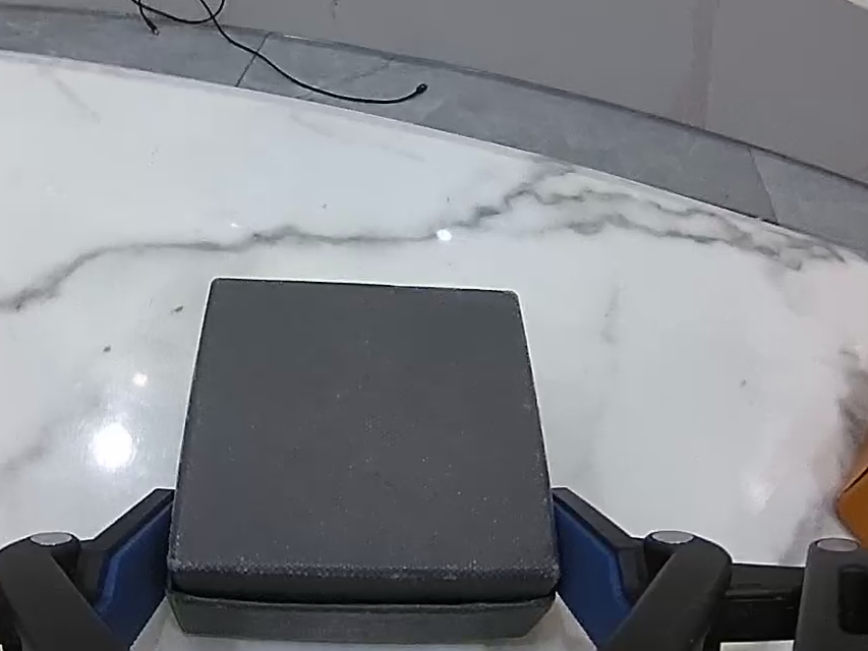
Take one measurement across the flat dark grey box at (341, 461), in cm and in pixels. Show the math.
Real size ≈ 6.2 cm
Opposite edges: (180, 456), (548, 469)
Size in the image = √((548 − 180)² + (469 − 456)²) = 368 px
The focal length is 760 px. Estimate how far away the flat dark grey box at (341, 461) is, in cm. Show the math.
Depth = focal length × real size ÷ size in the image = 760 × 6.2 ÷ 368 = 12.8 cm
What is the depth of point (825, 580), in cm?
7.6
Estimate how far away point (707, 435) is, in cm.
19.7
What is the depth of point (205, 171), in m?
0.24
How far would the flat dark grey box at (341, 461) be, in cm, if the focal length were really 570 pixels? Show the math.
Depth = focal length × real size ÷ size in the image = 570 × 6.2 ÷ 368 = 9.6 cm
